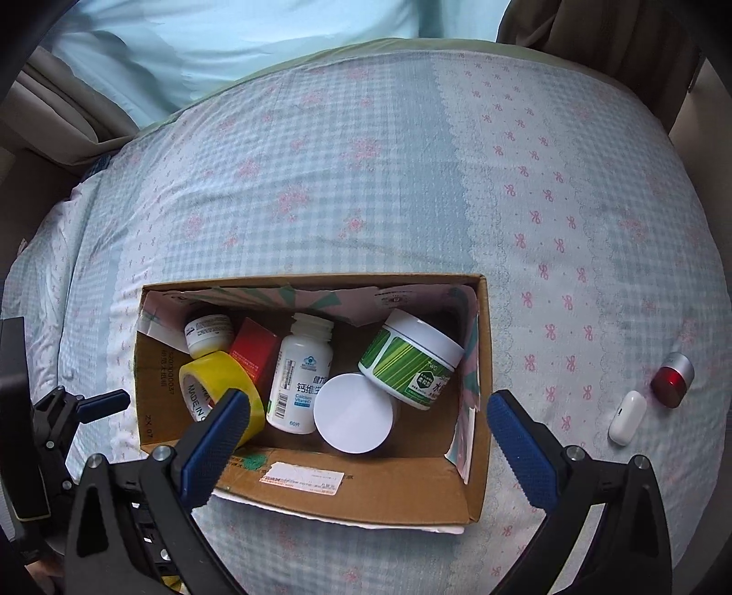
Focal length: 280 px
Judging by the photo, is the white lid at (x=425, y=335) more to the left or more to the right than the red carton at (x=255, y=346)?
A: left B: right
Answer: B
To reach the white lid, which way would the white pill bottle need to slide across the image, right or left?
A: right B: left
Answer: A
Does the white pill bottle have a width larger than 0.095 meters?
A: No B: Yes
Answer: A
